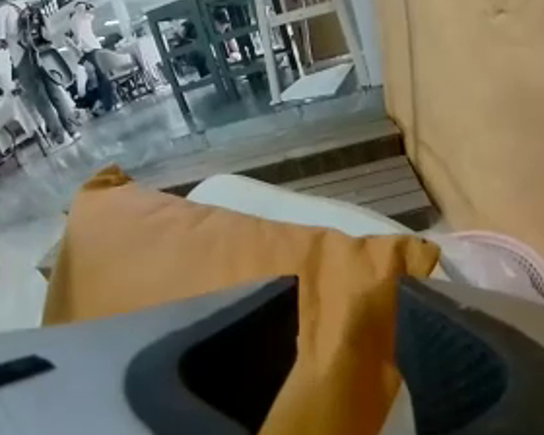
- point 490,84 z-depth: 39.0 cm
- range to point 426,199: 84.4 cm
- farther target (point 383,179, point 432,30): point 383,179
- nearest pick (point 502,6, point 107,66): point 502,6
- measured depth of point 129,72: 354.5 cm
